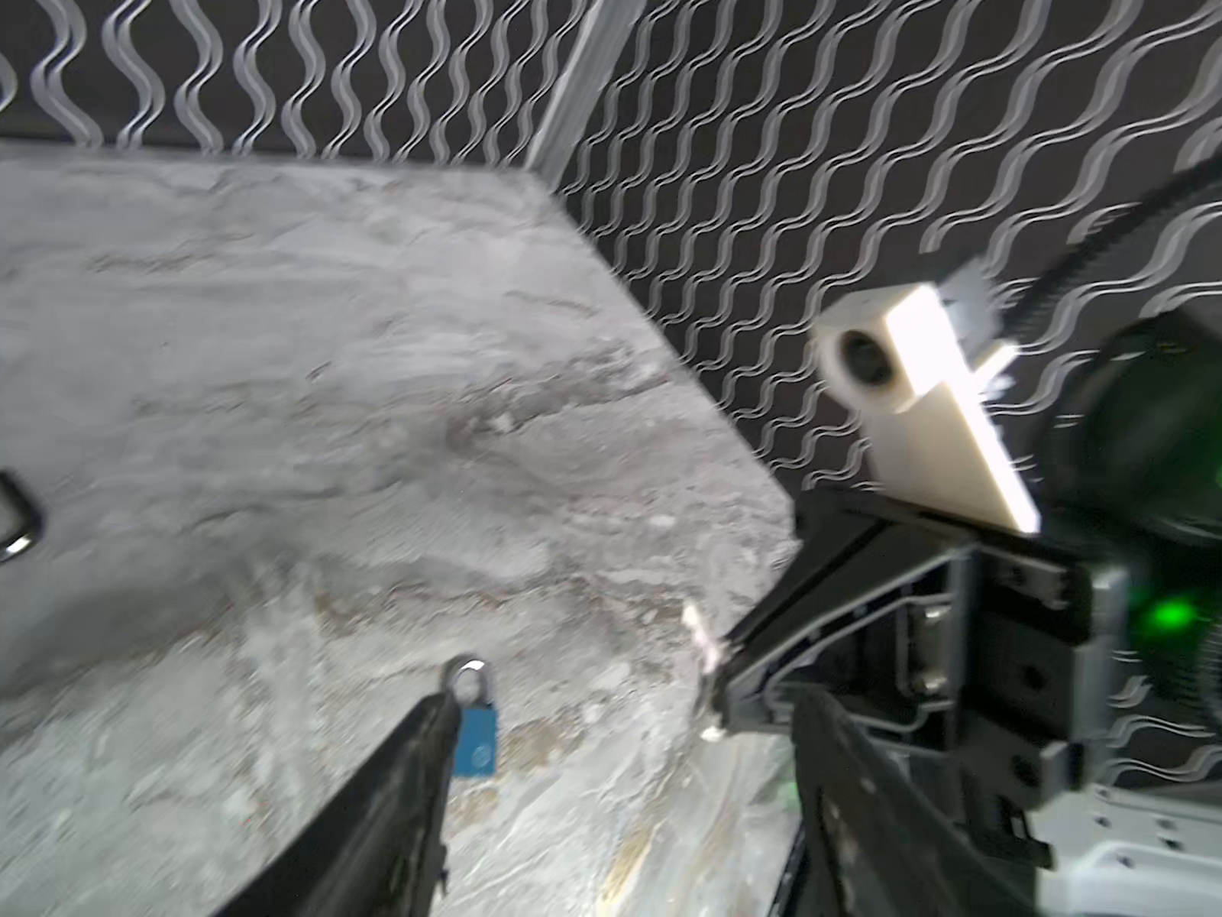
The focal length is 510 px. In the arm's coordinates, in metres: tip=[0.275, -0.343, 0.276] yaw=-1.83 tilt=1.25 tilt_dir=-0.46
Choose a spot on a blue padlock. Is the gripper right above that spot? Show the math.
Blue padlock: pixel (476, 756)
Going straight down, the gripper lands at: (353, 857)
Error right in the picture ≈ 0.051 m
Error up in the picture ≈ 0.045 m
Picture right, in the arm's axes = (cos(yaw), sin(yaw)) = (cos(-1.83), sin(-1.83)) = (-0.256, -0.967)
Picture up, in the arm's axes = (-sin(yaw), cos(yaw)) = (0.967, -0.256)
Move = error right × picture right + error up × picture up = 0.051 × (-0.256, -0.967) + 0.045 × (0.967, -0.256) = (0.030, -0.061) m
Goal = tip + move = (0.275, -0.343) + (0.030, -0.061) = (0.305, -0.404) m
Length of the move = √(0.030² + (-0.061)²) = 0.068 m
Lined up (within 0.02 m)? 0.068 ≥ 0.02, so no
